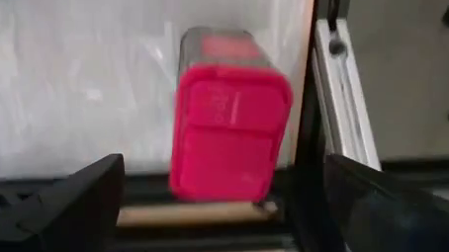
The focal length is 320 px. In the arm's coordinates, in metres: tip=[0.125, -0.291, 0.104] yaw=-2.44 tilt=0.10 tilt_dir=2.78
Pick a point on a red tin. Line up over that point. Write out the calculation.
Red tin: pixel (227, 132)
Spot straight below the gripper: (217, 124)
Gap right in the picture ≈ 0.005 m
Gap up in the picture ≈ -0.004 m
Picture right, in the arm's axes = (cos(yaw), sin(yaw)) = (cos(-2.44), sin(-2.44)) = (-0.764, -0.645)
Picture up, in the arm's axes = (-sin(yaw), cos(yaw)) = (0.645, -0.764)
Move = gap right × picture right + gap up × picture up = 0.005 × (-0.764, -0.645) + (-0.004) × (0.645, -0.764) = (-0.006, 0.000) m
Target = tip + move = (0.125, -0.291) + (-0.006, 0.000) = (0.119, -0.291) m
Length of the move = √((-0.006)² + 0.000²) = 0.006 m
Lined up before moving (within 0.02 m)? 0.006 < 0.02, so yes
